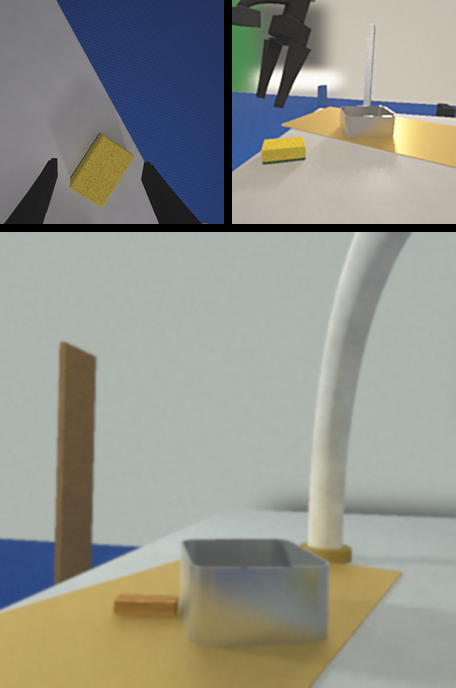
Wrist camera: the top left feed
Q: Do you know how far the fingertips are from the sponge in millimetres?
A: 112 mm
